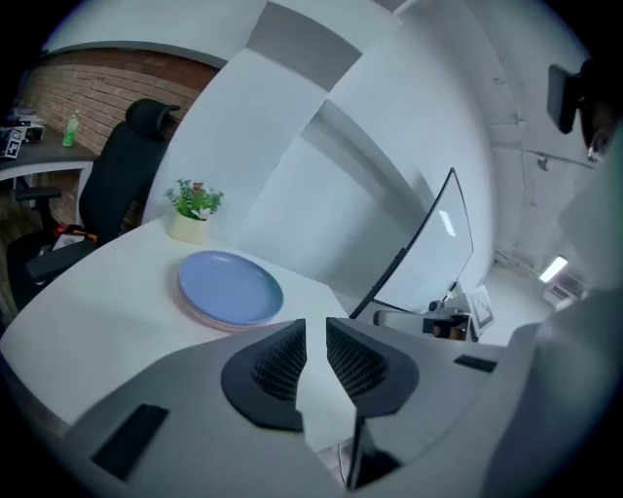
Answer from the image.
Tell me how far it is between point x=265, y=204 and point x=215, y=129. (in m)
Approx. 0.386 meters
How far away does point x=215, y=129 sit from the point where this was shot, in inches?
Approx. 14.5 inches
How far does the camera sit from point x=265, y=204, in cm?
Approx. 68.5 centimeters
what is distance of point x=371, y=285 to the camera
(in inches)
Approx. 44.8 inches
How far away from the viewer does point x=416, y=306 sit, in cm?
Approx. 100.2 centimeters
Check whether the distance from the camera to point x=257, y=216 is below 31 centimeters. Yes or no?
No
